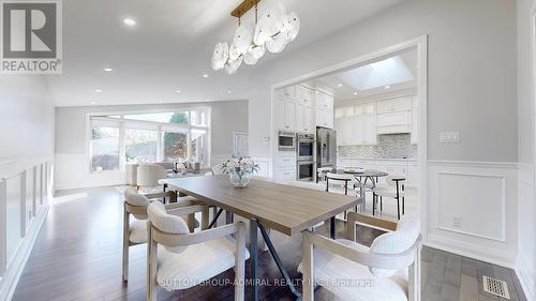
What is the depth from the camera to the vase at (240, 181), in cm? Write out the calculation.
Edge pixels: (229, 177), (252, 178)
Real size across the view ≈ 22.2 cm
Apparent size = √((252 − 229)² + (178 − 177)²) = 23 px
Focal length ≈ 220 px
Depth = focal length × real size ÷ apparent size = 220 × 22.2 ÷ 23 = 212.3 cm
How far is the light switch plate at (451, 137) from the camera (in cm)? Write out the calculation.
Edge pixels: (439, 136), (460, 136)
Real size across the view ≈ 22.6 cm
Apparent size = 460 − 439 = 21 px
Depth = focal length × real size ÷ apparent size = 220 × 22.6 ÷ 21 = 236.8 cm
